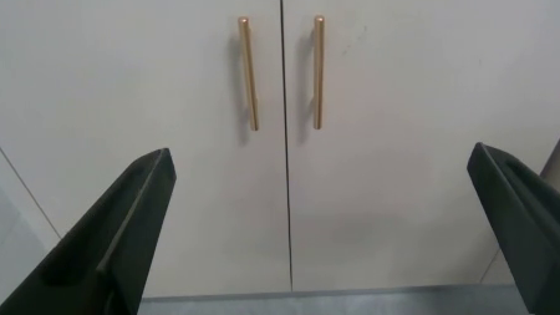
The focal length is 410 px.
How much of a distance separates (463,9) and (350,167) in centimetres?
25.1

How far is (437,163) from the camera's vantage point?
0.590 meters

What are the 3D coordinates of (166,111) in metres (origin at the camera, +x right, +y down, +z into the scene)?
(-0.143, -0.057, 0.513)

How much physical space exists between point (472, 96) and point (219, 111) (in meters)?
0.325

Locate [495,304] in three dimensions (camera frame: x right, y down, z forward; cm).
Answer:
(48.8, 33.2, 87.3)

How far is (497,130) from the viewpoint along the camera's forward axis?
553mm

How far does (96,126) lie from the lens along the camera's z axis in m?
0.523

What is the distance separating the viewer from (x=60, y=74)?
473 millimetres

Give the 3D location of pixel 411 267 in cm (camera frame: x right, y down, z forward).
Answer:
(25.7, 21.5, 77.2)

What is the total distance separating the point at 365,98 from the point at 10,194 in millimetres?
527

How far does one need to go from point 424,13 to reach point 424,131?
0.557 feet

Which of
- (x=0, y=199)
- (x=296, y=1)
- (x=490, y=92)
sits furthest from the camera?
(x=0, y=199)

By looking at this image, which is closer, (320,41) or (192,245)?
(320,41)

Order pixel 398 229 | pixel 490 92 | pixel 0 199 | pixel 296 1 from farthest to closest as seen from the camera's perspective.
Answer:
pixel 398 229
pixel 0 199
pixel 490 92
pixel 296 1

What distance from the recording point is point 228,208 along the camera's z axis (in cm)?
63.6

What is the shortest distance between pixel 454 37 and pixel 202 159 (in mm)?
356

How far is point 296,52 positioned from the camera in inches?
18.29

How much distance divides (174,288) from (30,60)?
0.487 m

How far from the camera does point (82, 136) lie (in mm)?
533

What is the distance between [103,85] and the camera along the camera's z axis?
1.590ft

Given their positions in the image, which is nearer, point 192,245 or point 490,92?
point 490,92

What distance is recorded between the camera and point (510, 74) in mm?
495
